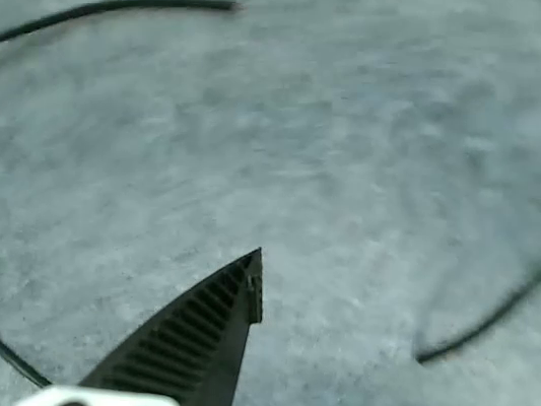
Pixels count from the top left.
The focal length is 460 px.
**Question:** I need to know which of pixel column 85, row 227 and pixel column 240, row 316 is farther from the camera.
**Answer:** pixel column 85, row 227

**Question:** What's the z-distance of pixel column 288, row 62 from the camera?
**Answer:** roughly 7 inches

**Question:** Pixel column 417, row 269 closer than pixel column 508, row 60?
**Answer:** nope

